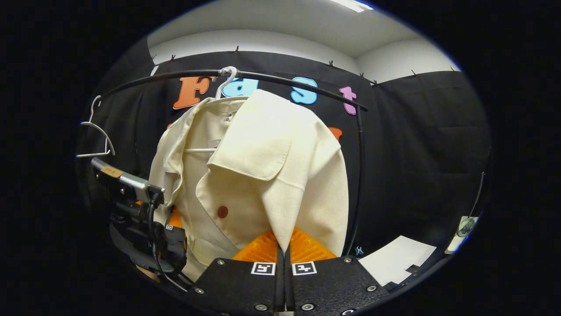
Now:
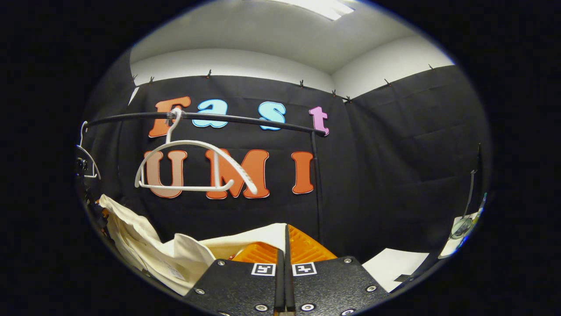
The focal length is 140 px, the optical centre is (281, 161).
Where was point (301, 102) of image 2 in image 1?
[331, 80]
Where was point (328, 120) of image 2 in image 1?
[357, 100]
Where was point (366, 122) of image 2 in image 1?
[392, 107]
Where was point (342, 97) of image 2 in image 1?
[369, 80]
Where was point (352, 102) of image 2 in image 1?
[379, 86]
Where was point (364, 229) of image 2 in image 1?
[382, 213]
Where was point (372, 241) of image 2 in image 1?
[388, 226]
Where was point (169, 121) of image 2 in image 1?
[197, 93]
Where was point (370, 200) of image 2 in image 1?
[391, 185]
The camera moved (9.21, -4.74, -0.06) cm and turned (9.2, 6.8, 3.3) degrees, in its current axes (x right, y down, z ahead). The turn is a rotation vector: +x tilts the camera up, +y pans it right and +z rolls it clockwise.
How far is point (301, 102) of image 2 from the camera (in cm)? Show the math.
In image 1: (331, 80)
Lens distortion: too large to triangulate
Depth by eye ≈ 106.0 cm
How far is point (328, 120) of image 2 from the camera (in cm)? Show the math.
In image 1: (357, 100)
Lens distortion: too large to triangulate
Depth by eye ≈ 112.9 cm
